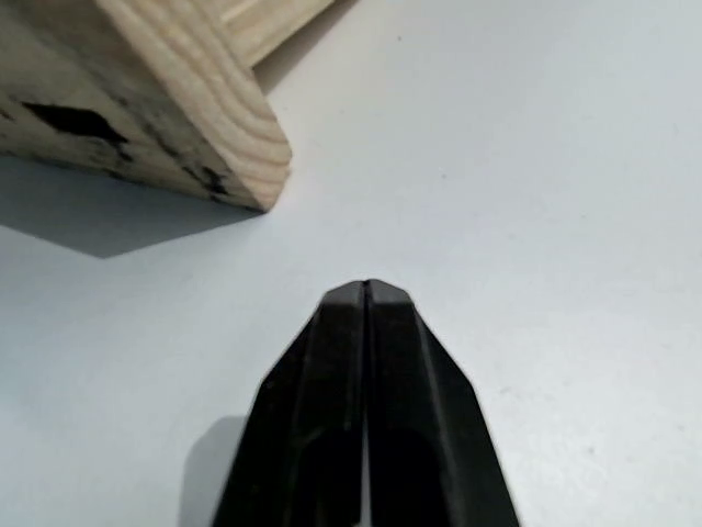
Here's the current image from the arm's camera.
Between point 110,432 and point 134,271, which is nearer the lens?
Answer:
Point 110,432.
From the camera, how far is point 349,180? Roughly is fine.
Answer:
Approximately 13 centimeters.
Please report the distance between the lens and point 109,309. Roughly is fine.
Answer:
Approximately 11 centimeters.
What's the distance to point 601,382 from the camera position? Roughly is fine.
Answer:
Approximately 9 centimeters.
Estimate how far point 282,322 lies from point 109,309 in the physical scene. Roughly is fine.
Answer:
Approximately 6 centimeters.
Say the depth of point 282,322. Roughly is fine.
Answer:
Approximately 10 centimeters.
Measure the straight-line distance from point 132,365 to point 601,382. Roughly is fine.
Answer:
Approximately 13 centimeters.
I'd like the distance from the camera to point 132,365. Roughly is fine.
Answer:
Approximately 10 centimeters.
